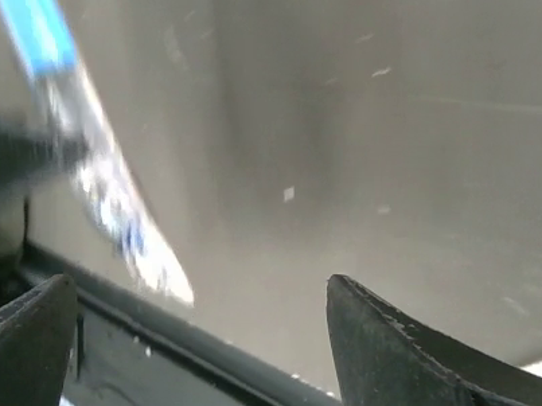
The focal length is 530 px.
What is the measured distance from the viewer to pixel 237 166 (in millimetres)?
349

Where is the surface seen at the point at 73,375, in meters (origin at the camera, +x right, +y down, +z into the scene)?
(-0.199, 0.174, 0.508)

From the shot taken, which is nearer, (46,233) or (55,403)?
(55,403)

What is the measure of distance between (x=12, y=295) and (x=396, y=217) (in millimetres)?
456

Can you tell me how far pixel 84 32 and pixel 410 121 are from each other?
0.298 metres

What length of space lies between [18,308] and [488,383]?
0.091 meters

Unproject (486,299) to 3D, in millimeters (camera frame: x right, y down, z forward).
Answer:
(102, 46, 263)

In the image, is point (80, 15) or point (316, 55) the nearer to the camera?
point (316, 55)

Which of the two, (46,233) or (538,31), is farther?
(46,233)

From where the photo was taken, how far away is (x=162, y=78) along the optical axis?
1.258 ft

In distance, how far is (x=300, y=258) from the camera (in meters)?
0.328

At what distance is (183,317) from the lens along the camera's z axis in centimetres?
40.3

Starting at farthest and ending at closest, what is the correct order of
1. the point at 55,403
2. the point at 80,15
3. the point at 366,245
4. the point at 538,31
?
1. the point at 80,15
2. the point at 366,245
3. the point at 538,31
4. the point at 55,403

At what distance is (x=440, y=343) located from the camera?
0.326 feet

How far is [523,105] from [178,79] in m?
0.223

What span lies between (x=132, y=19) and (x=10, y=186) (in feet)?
0.680

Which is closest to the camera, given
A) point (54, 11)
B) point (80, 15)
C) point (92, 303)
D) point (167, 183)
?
point (54, 11)

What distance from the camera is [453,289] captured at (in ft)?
0.892

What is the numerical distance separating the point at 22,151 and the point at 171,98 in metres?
0.156

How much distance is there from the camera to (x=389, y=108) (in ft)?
0.921

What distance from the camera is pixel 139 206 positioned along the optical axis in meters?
0.225

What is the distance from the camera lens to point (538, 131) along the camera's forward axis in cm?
24.1

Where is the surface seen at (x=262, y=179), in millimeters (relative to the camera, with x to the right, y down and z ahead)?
(-6, -15, 338)
